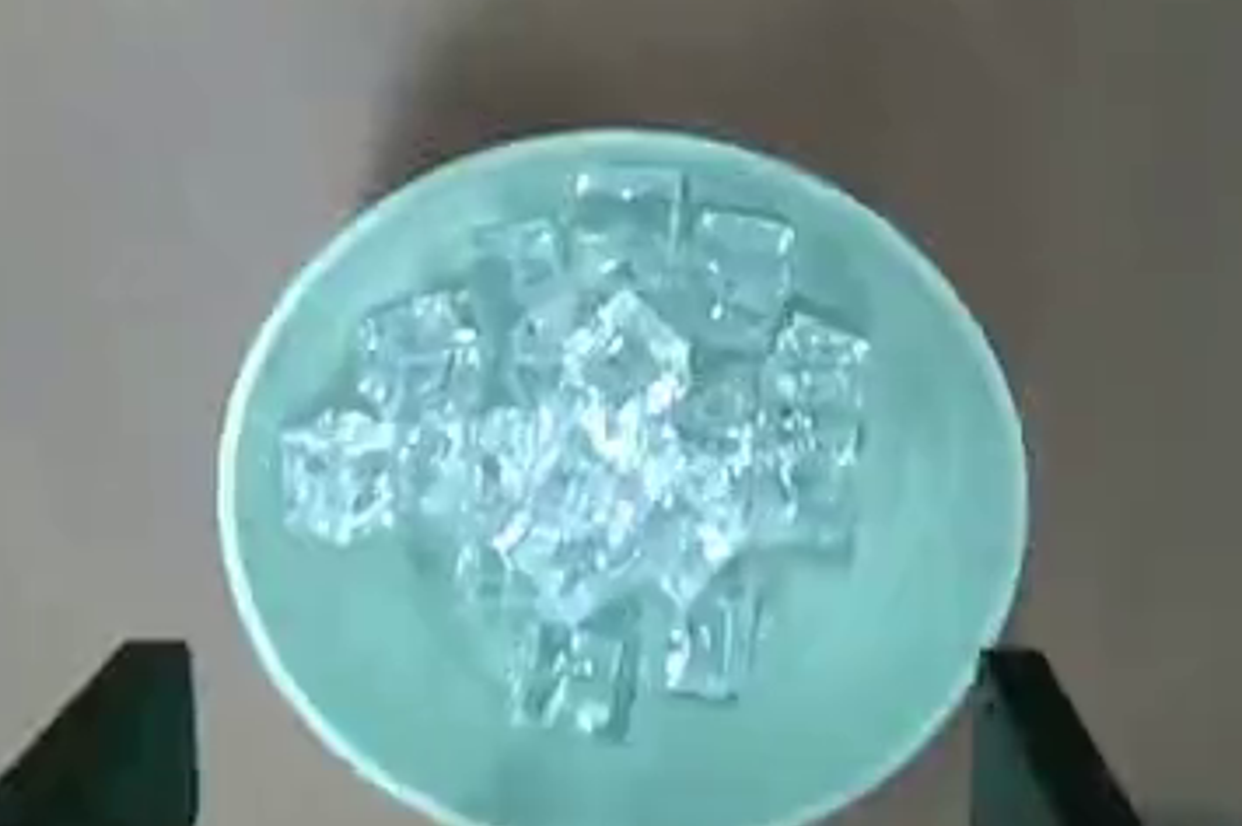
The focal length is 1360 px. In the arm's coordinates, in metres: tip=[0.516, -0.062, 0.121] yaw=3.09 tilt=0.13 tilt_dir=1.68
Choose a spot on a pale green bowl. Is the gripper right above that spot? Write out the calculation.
Pale green bowl: pixel (614, 785)
Spot straight below the gripper: (617, 366)
Error right in the picture: about -0.002 m
Error up in the picture: about -0.082 m
Picture right, in the arm's axes = (cos(yaw), sin(yaw)) = (cos(3.09), sin(3.09)) = (-0.999, 0.052)
Picture up, in the arm's axes = (-sin(yaw), cos(yaw)) = (-0.052, -0.999)
Move = error right * picture right + error up * picture up = -0.002 * (-0.999, 0.052) + (-0.082) * (-0.052, -0.999) = (0.006, 0.082) m
New position = tip + move = (0.516, -0.062) + (0.006, 0.082) = (0.522, 0.020) m
Distance to move = sqrt(0.006^2 + 0.082^2) = 0.082 m
Lined up (within 0.02 m)? 0.082 >= 0.02, so no
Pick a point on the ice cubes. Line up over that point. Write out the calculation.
Ice cubes: pixel (607, 453)
Spot straight below the gripper: (617, 366)
Error right in the picture: about -0.002 m
Error up in the picture: about -0.018 m
Picture right, in the arm's axes = (cos(yaw), sin(yaw)) = (cos(3.09), sin(3.09)) = (-0.999, 0.052)
Picture up, in the arm's axes = (-sin(yaw), cos(yaw)) = (-0.052, -0.999)
Move = error right * picture right + error up * picture up = -0.002 * (-0.999, 0.052) + (-0.018) * (-0.052, -0.999) = (0.003, 0.018) m
New position = tip + move = (0.516, -0.062) + (0.003, 0.018) = (0.519, -0.044) m
Distance to move = sqrt(0.003^2 + 0.018^2) = 0.018 m
Lined up before the move (within 0.02 m)? 0.018 < 0.02, so yes
